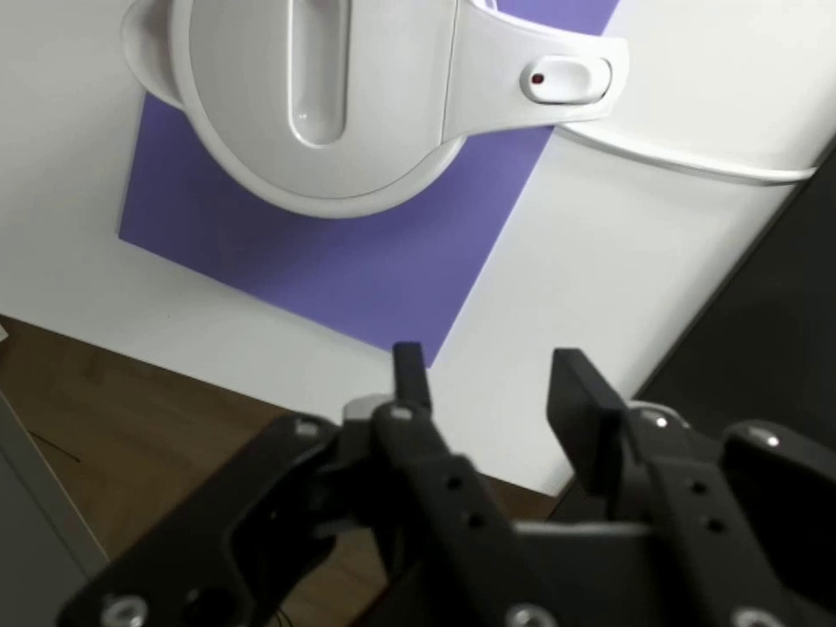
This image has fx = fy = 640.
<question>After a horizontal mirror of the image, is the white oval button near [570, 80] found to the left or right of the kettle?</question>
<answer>Left</answer>
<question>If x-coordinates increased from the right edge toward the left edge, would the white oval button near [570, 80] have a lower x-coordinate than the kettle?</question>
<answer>Yes</answer>
